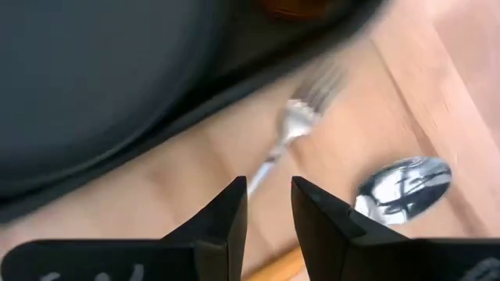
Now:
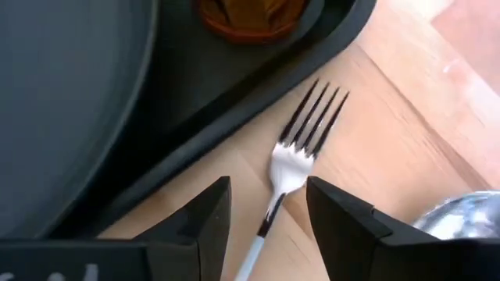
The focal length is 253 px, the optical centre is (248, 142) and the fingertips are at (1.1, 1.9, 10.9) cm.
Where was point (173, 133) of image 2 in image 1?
[211, 83]
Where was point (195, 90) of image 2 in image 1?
[237, 50]
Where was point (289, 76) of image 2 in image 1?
[306, 53]
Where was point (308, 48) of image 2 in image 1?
[326, 33]
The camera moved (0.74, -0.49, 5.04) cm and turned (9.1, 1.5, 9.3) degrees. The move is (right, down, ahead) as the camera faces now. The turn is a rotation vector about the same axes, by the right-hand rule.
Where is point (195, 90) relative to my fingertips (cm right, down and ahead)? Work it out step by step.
Match in image 1: (237, 50)
Lens distortion: small
Without the rotation = (237, 50) rotated by (-9.1, -1.5, -9.3) degrees = (220, 96)
Disparity in x = 220 − 195 = 25 px
Pixels from centre = 220 − 248 = -28 px
Depth = (focal length × move right − pixels from centre × move ahead) / disparity = (253 × 0.74 − (-28) × 5.04) / 25 = (187.22 − (-141.12)) / 25 = 328.34 / 25 = 13.1 cm
Right of the camera = (x − centre x) × depth / focal length = (195 − 248) × 13.1 / 253 = -2.7 cm
Down from the camera = (y − centre y) × depth / focal length = (90 − 142) × 13.1 / 253 = -2.7 cm
From the fingertips = (right, down, depth) − fingertips = (-2.7, -2.7, 13.1) − (1.1, 1.9, 10.9) = (-3.8, -4.6, 2.2) cm
Between the fingers? no
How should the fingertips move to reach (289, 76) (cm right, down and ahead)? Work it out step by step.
Match in image 1: (306, 53)
Lens distortion: small
Without the rotation = (306, 53) rotated by (-9.1, -1.5, -9.3) degrees = (285, 89)
Disparity in y = 89 − 76 = 13 px
Pixels from centre = 89 − 142 = -53 px
Depth = (focal length × move down − pixels from centre × move ahead) / disparity = (253 × (-0.49) − (-53) × 5.04) / 13 = (-123.97 − (-267.12)) / 13 = 143.15 / 13 = 11.0 cm
Right of the camera = (x − centre x) × depth / focal length = (289 − 248) × 11.0 / 253 = 1.8 cm
Down from the camera = (y − centre y) × depth / focal length = (76 − 142) × 11.0 / 253 = -2.9 cm
From the fingertips = (right, down, depth) − fingertips = (1.8, -2.9, 11.0) − (1.1, 1.9, 10.9) = (0.7, -4.8, 0.1) cm
Between the fingers? no
